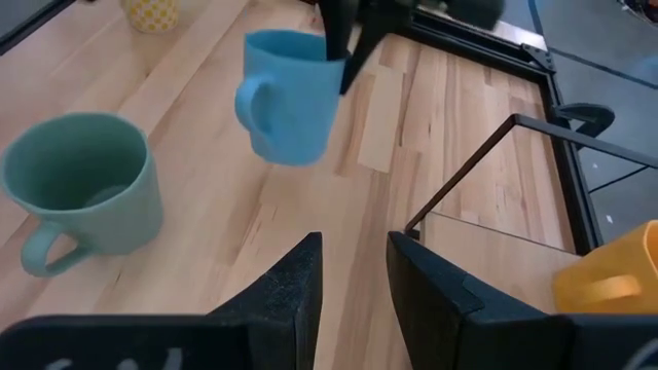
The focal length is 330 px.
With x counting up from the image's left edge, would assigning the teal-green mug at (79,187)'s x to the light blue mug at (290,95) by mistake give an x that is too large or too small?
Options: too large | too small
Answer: too small
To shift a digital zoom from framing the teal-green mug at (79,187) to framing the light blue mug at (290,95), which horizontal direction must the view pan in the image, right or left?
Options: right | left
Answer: right
